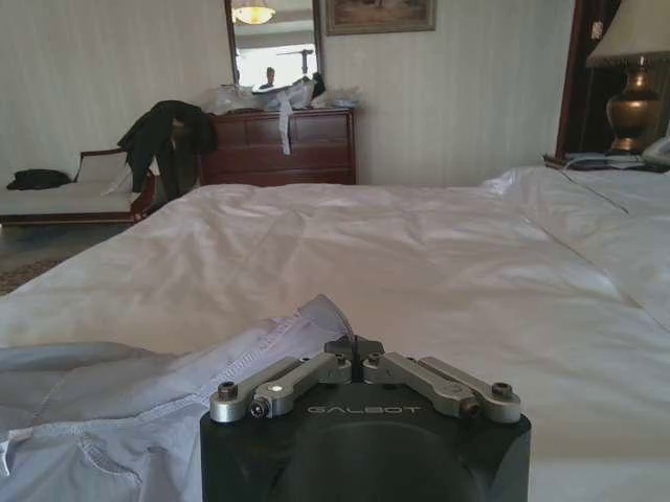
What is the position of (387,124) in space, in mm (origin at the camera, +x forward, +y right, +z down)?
(3301, 464, -1041)

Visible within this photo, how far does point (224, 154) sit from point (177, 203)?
69.86 inches

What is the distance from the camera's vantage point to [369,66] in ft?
10.379

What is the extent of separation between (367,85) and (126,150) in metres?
1.858

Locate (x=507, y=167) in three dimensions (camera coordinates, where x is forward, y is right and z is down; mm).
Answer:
(3315, 1437, -700)

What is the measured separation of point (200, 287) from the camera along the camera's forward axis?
2.267 feet

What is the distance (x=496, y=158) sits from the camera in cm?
331.2

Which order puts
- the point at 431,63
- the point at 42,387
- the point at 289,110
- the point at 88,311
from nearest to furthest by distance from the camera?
the point at 42,387 < the point at 88,311 < the point at 289,110 < the point at 431,63

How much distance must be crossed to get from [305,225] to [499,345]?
2.104 feet

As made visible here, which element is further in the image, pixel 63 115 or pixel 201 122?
pixel 63 115

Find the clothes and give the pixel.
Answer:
[158, 409]

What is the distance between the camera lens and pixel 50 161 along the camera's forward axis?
362.3 centimetres

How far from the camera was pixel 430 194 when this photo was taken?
139.0cm

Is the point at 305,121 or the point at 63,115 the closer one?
the point at 305,121

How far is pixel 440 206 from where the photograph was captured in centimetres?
121.2

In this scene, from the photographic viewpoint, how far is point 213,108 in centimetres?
295.6

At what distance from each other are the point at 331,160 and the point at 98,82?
2.113m

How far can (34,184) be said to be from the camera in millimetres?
3403
